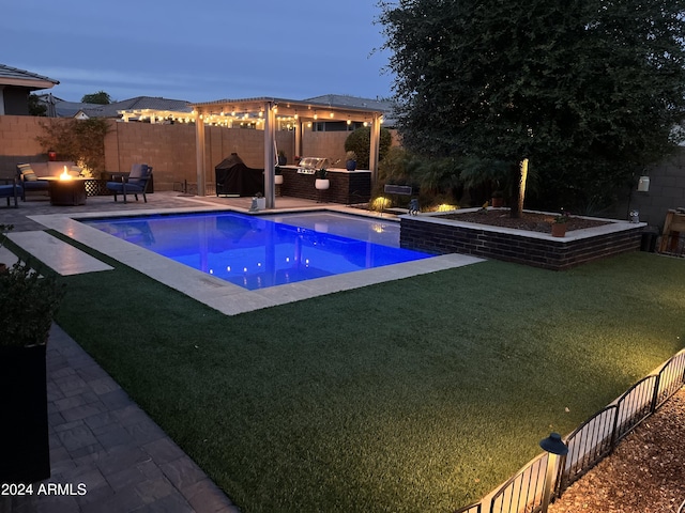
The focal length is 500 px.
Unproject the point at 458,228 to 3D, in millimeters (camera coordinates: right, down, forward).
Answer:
(1867, -456, 8078)

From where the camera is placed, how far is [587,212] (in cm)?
1022

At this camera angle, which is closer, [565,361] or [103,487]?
[103,487]

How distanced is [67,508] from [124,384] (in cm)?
114

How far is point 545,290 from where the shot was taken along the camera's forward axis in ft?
19.6

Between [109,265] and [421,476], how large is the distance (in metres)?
5.36

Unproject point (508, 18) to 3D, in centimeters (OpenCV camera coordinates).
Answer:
(222, -317, 669)

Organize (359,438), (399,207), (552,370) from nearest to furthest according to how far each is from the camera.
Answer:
(359,438) → (552,370) → (399,207)

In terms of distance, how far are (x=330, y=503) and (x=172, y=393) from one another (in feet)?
4.53

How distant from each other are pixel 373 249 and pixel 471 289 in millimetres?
3570

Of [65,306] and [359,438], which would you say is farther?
[65,306]

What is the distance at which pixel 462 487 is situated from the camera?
2363 millimetres

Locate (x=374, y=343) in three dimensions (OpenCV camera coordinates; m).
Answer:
(0.26, 0.71, 4.12)

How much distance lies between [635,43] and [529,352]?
17.4 feet

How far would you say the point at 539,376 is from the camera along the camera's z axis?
360 centimetres

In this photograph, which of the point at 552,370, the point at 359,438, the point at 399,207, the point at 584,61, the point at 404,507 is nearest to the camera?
the point at 404,507

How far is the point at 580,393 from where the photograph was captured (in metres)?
3.37

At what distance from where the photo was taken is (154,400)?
304 centimetres

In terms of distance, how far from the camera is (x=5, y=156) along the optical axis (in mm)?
13156

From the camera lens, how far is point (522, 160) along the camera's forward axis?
7.98 m

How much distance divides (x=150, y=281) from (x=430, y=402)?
3852 mm

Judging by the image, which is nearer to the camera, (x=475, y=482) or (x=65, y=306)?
(x=475, y=482)

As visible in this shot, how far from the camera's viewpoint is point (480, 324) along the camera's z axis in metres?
4.67
